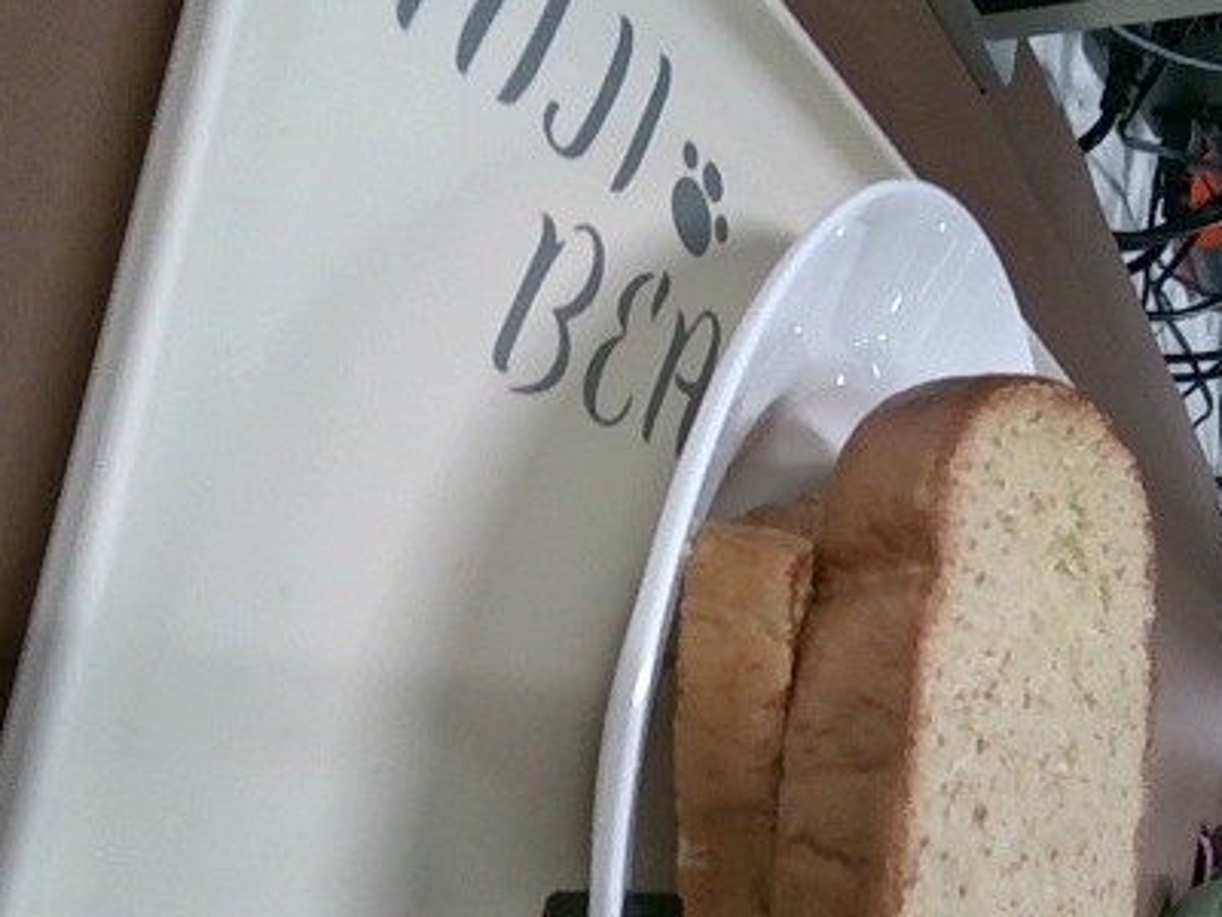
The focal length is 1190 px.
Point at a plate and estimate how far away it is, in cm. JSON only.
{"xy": [890, 301], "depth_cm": 22.6}
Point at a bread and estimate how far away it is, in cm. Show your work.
Location: (746, 579)
Opposite edges: (677, 760), (777, 771)
Size in pixels = sqrt((777 - 677)^2 + (771 - 760)^2) = 101 px
Real size: about 1.4 cm
Distance = focal length * real size / size in pixels = 1190 * 1.4 / 101 = 16.5 cm
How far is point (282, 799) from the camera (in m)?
0.143
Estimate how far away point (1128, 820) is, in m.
0.225
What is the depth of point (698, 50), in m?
0.210
